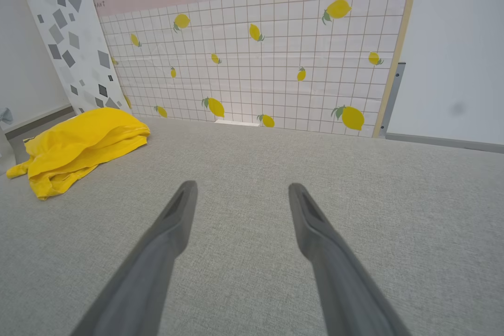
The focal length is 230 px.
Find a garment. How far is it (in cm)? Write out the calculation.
Position in the image: (80, 144)
Edges: (28, 176), (131, 114)
Span in pixels = √((131 − 28)² + (176 − 114)²) = 120 px
True span ≈ 19.5 cm
Depth = focal length × true span / span in pixels = 230 × 19.5 / 120 = 37.4 cm
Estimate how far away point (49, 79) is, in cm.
165.8
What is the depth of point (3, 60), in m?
1.406
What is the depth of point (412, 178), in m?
0.301
